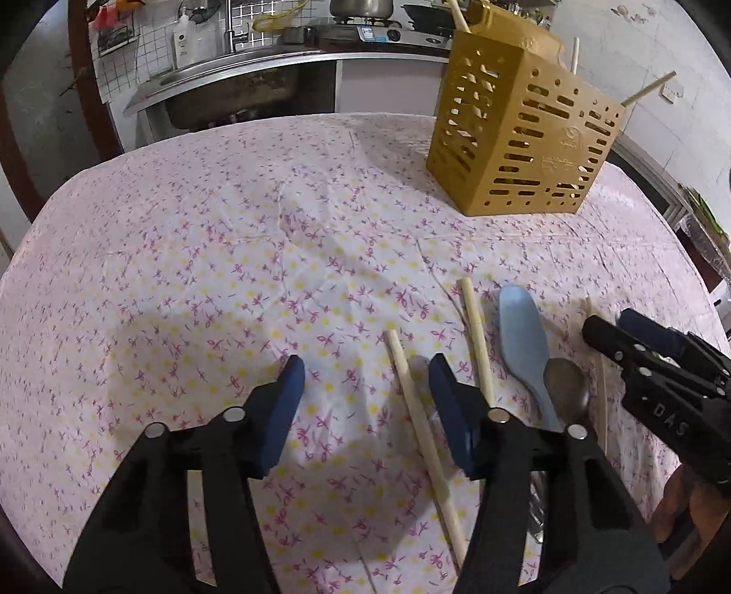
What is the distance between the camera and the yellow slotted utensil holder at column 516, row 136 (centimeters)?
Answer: 14.1 centimeters
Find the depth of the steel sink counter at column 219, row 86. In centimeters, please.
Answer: 54.3 centimeters
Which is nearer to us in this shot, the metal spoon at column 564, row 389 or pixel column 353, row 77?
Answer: the metal spoon at column 564, row 389
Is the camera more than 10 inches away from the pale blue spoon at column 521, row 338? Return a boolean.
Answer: false
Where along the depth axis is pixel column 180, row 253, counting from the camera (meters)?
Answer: 0.151 meters
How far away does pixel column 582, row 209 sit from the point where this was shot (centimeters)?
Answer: 22.9 centimeters
